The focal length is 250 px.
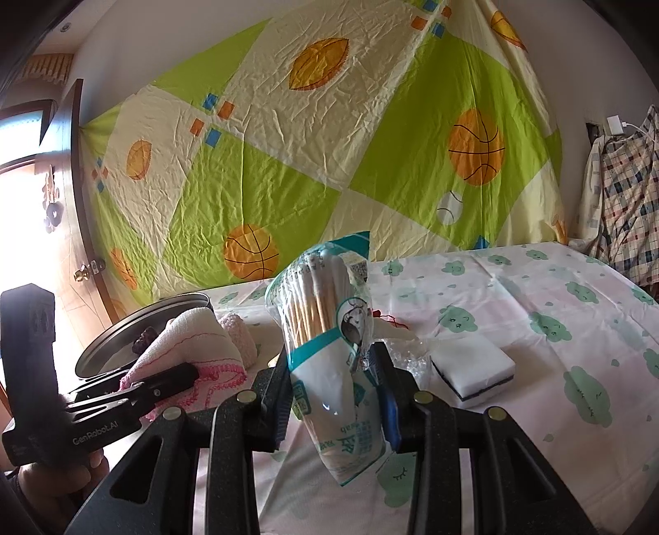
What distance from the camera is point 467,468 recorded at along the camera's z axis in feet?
0.373

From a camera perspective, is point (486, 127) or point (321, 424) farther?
point (486, 127)

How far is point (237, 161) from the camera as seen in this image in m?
0.481

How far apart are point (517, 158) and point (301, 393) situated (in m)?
0.572

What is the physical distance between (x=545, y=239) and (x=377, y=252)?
1.305 feet

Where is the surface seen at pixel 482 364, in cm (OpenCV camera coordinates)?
(11.3, 6.1, 16.1)

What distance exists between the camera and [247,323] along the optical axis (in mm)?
402

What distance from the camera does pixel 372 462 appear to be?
0.084 meters

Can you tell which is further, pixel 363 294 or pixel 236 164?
pixel 236 164

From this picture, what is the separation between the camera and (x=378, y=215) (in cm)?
50.6

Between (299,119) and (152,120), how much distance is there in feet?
1.502

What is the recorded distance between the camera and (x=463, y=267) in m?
0.410

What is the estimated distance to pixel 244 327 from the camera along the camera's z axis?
272mm

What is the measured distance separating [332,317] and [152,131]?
30.01 inches

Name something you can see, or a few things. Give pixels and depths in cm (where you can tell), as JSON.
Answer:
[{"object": "cloth", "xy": [194, 342], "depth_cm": 16.0}, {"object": "cloud-print tablecloth", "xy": [556, 350]}]

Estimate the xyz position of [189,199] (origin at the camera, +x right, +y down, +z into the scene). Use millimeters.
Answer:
(-355, -210, 533)

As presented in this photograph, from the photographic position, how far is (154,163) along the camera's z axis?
0.508m

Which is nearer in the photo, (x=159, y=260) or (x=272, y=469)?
(x=272, y=469)
